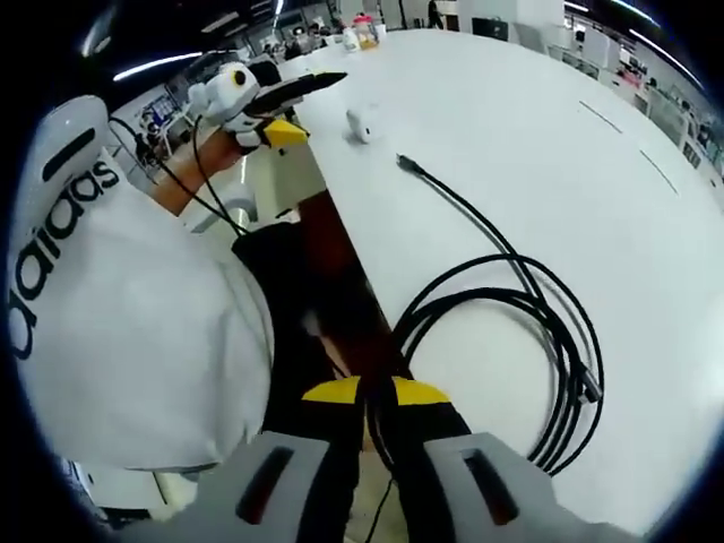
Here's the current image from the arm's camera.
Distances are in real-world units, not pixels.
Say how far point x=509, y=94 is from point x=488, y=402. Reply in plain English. ~47.3 cm
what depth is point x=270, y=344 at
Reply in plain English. I'd say 30.2 cm.
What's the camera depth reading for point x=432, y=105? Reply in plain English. Its depth is about 28.3 cm.
